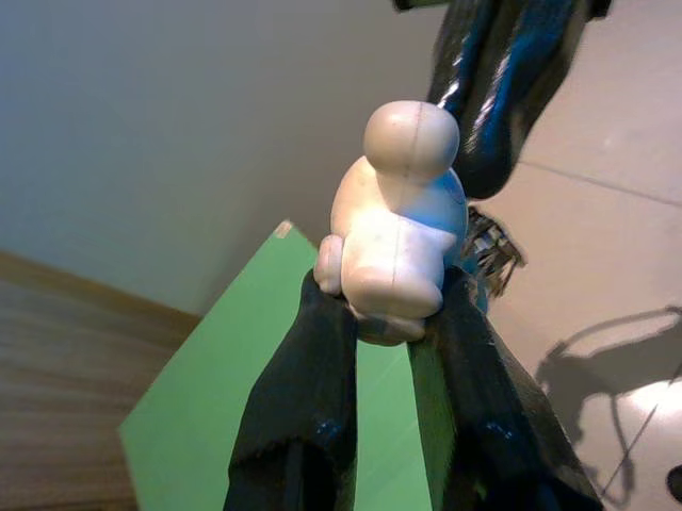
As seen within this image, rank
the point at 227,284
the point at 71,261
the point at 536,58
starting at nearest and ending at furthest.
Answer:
the point at 536,58 < the point at 71,261 < the point at 227,284

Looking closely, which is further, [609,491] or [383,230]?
[609,491]

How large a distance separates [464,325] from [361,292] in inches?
0.71

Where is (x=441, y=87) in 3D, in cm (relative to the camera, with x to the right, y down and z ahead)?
(2.3, -4.1, 10.4)

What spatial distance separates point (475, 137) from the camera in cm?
9.9

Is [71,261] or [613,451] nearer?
[71,261]

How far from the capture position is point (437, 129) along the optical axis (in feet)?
0.235

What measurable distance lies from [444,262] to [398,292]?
0.043 feet

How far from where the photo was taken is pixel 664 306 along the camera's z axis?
2.422 ft

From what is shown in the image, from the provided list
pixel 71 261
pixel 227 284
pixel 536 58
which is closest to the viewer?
pixel 536 58

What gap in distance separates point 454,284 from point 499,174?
3.3cm

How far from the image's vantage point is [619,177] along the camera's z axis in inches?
34.01

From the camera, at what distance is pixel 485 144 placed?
99 mm

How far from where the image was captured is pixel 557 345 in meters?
0.808

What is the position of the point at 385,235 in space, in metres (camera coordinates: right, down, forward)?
(0.007, -0.004, 0.076)

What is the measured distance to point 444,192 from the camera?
0.259ft

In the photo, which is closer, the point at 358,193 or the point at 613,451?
the point at 358,193

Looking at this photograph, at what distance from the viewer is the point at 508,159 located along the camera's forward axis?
0.101m

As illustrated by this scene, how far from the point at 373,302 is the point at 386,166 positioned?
0.024 m

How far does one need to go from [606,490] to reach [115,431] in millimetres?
843

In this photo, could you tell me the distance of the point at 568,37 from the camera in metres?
0.102

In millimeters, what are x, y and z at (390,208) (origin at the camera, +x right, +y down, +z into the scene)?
(8, -9, 78)

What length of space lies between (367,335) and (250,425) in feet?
0.092
